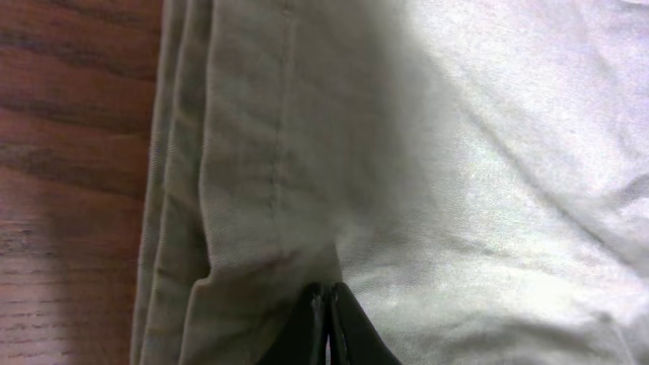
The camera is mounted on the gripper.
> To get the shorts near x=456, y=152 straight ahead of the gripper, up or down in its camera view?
Up
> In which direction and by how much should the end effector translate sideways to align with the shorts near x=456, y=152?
Right by 4.6 cm
